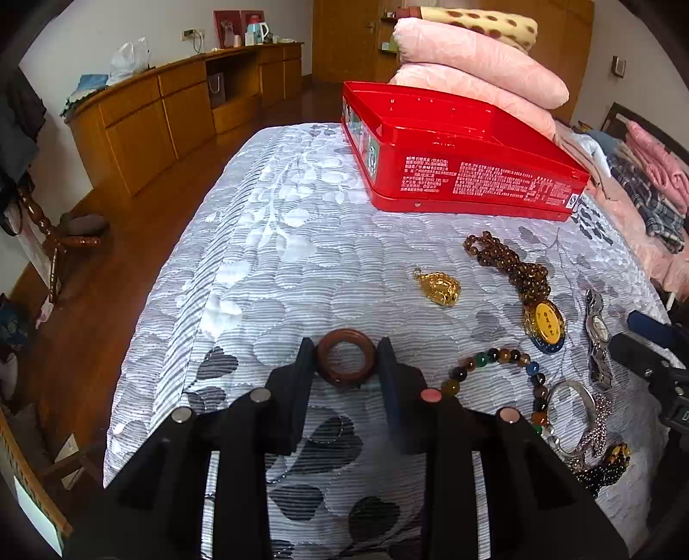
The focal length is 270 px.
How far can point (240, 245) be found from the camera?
0.554 ft

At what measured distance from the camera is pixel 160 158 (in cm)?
106.2

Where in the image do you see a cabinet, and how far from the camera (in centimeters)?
(159, 116), 91.9 centimeters

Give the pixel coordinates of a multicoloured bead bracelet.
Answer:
[500,371]

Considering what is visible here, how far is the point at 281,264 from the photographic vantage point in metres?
0.160

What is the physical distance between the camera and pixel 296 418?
0.075 m

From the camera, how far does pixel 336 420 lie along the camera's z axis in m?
0.105

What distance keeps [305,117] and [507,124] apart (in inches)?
72.94

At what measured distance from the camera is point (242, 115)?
1.510 m

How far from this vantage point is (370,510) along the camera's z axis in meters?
0.079

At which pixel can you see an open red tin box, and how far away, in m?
(457, 160), 0.163 m

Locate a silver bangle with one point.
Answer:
(573, 414)

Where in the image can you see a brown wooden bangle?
(347,358)

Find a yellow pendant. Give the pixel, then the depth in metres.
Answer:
[544, 323], 0.132 metres

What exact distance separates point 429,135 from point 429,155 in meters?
0.016

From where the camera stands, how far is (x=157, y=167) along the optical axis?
107.2 cm

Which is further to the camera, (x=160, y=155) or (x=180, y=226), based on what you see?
(x=160, y=155)

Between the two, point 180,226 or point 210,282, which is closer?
point 210,282

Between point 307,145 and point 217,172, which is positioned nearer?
point 307,145

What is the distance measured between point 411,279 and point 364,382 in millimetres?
70

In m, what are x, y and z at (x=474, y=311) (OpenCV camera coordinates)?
(0.076, 0.017, 0.144)

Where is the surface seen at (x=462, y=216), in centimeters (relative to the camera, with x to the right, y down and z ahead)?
(9.7, -5.5, 20.2)

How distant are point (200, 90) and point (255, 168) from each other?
155.4 cm
